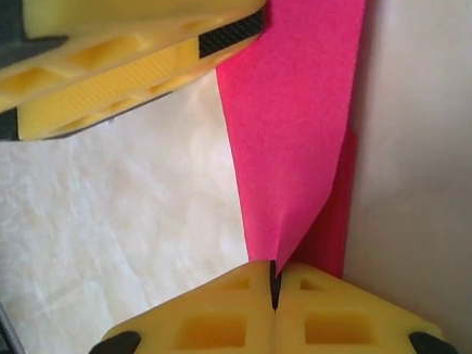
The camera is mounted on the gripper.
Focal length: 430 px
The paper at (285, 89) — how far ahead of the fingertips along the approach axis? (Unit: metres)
Looks like 0.015 metres.
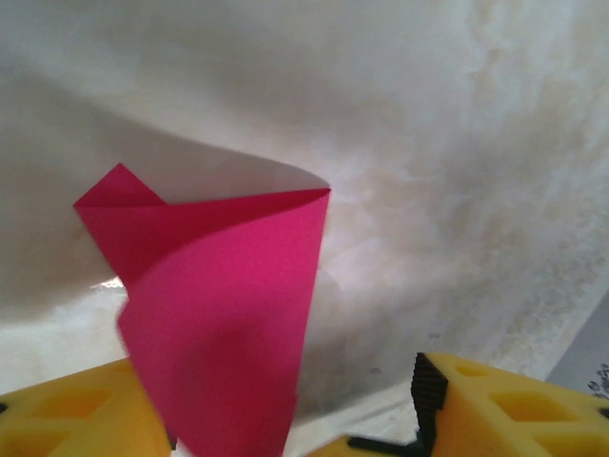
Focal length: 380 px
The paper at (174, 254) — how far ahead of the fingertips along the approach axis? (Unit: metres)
Looks like 0.007 metres.
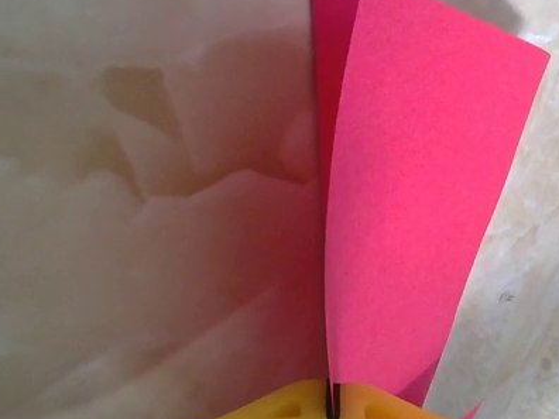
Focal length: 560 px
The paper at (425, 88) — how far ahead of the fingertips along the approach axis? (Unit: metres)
Looks like 0.055 metres.
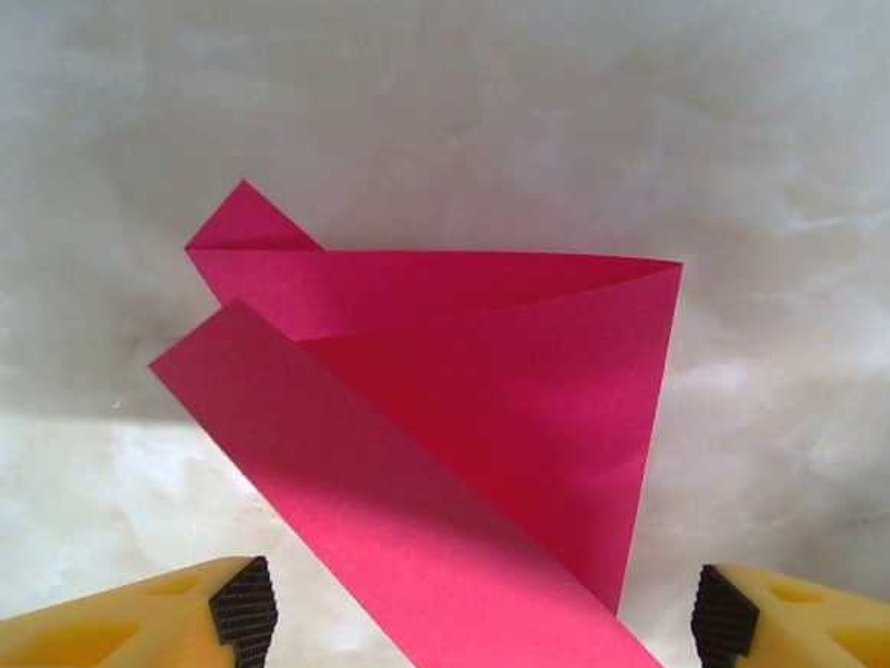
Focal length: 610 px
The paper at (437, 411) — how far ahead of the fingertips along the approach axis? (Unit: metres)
Looks like 0.021 metres.
